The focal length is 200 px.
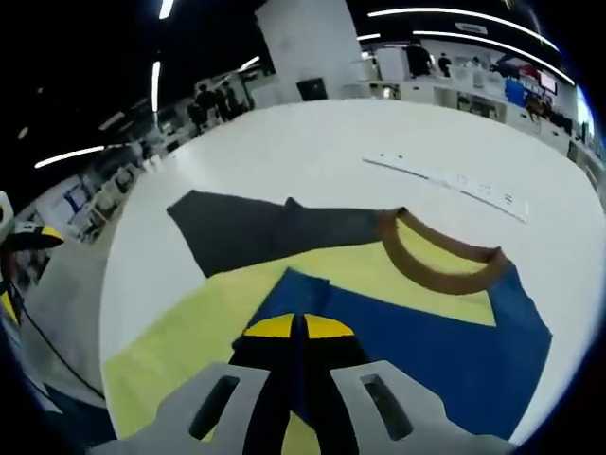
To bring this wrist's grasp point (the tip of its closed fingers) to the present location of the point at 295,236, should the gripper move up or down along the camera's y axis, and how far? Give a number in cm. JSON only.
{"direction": "up", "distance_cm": 4.6}

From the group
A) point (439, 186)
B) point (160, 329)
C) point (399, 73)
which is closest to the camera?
point (160, 329)

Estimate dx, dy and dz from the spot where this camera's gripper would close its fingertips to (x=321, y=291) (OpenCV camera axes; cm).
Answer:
(0.7, -0.2, 3.5)

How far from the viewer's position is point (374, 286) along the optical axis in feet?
0.501

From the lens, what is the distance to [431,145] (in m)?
0.312

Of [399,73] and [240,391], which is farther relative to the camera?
[399,73]

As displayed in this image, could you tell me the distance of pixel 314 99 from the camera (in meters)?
2.214

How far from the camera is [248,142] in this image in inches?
24.76

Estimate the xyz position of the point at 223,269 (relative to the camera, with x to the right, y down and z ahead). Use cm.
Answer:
(-8.7, 4.8, 21.7)

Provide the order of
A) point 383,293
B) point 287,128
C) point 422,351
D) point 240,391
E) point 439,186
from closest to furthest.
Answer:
point 240,391
point 422,351
point 383,293
point 439,186
point 287,128

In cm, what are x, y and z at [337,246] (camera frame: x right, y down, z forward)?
(3.8, 1.9, 19.6)

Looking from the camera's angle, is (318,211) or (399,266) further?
(318,211)

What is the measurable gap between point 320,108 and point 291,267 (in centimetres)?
84.8

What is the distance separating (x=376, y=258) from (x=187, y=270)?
0.229 meters

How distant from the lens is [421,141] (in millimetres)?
332

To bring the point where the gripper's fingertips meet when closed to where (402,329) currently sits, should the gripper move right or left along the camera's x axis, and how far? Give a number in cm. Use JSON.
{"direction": "right", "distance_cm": 6.4}

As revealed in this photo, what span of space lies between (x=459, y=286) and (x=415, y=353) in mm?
68

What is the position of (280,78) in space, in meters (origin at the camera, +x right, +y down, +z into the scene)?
(-0.307, -2.436, 2.600)

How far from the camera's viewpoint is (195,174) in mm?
551

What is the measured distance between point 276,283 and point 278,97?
2.078 meters

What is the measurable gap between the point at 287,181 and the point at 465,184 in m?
0.285

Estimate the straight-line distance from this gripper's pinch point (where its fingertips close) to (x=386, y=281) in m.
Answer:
0.067

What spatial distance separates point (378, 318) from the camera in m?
0.132

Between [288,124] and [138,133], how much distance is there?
5368 millimetres

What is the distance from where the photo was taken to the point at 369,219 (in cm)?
21.1

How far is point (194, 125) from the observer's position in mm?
4010

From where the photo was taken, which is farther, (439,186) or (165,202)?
(165,202)
